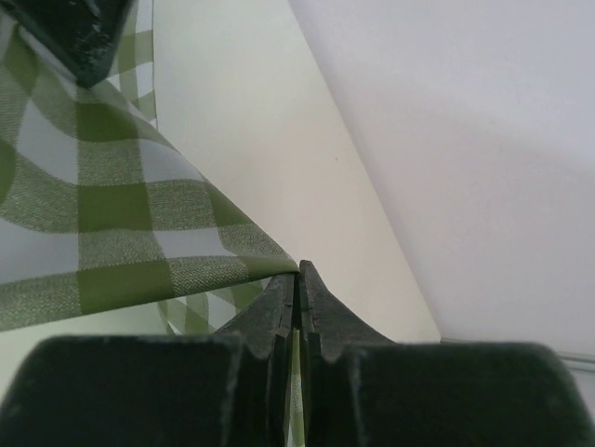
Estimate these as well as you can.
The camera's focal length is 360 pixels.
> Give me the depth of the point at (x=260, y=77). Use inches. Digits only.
19.1
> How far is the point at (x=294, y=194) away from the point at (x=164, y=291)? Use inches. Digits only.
15.7
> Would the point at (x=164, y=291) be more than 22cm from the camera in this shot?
no
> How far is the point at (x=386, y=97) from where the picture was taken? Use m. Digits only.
0.585
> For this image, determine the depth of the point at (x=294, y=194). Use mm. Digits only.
519
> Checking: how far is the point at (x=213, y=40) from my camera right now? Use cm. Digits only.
42.6
